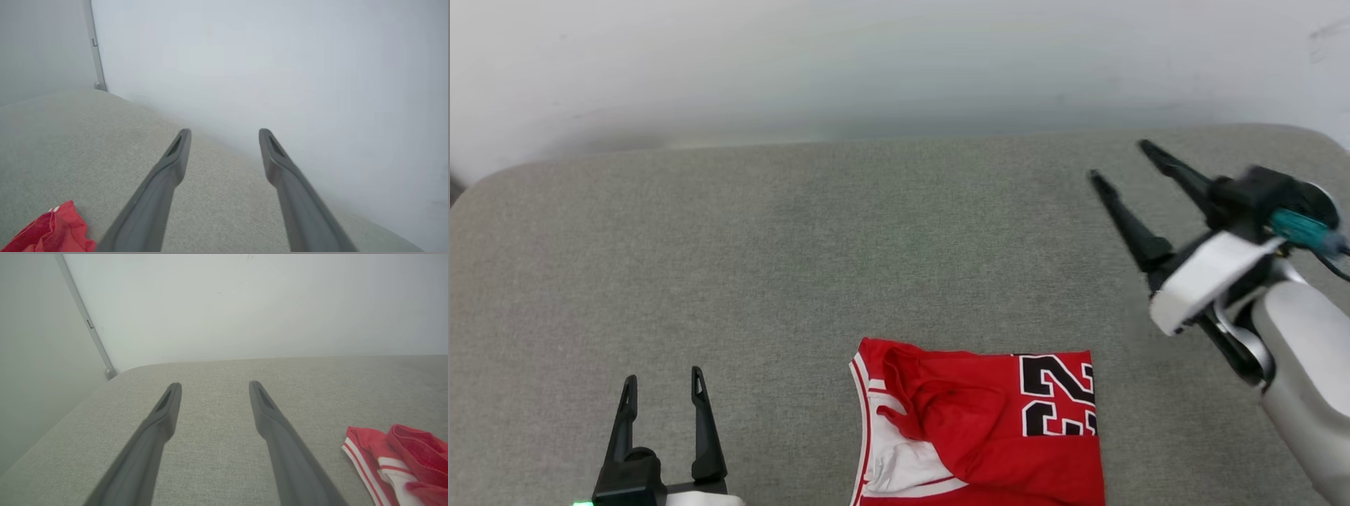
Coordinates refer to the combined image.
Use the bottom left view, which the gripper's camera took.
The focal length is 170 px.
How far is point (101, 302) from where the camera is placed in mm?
672

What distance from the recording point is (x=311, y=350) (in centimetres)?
64.0

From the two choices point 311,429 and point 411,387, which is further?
point 411,387

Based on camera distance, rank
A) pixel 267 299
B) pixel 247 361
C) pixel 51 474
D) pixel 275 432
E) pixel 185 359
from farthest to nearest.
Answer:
pixel 185 359 → pixel 267 299 → pixel 247 361 → pixel 51 474 → pixel 275 432

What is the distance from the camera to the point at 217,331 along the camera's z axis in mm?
660

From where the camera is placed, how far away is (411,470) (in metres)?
0.146

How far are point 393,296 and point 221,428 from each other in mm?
687

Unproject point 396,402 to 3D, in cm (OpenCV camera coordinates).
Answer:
(27.7, 4.4, 26.2)

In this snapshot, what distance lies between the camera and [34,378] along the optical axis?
20.62 inches

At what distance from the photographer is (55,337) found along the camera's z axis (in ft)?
1.911

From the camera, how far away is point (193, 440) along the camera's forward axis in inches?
9.64

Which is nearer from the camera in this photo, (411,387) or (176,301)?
(411,387)

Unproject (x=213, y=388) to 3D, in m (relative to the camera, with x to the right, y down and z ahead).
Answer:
(-0.021, 0.027, 0.354)

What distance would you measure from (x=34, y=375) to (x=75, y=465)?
0.519 m

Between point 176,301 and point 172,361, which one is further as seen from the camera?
point 172,361

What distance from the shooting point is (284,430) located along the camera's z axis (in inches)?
2.72

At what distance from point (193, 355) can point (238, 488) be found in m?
0.605

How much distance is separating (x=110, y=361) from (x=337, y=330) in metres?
0.993

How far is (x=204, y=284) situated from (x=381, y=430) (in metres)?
0.600

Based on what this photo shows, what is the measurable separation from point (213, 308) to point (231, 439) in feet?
1.665

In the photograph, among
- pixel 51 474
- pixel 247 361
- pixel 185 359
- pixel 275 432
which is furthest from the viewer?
pixel 185 359

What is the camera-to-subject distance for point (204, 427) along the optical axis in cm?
26.3

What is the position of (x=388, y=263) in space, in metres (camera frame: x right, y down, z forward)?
(0.491, -0.334, 0.476)
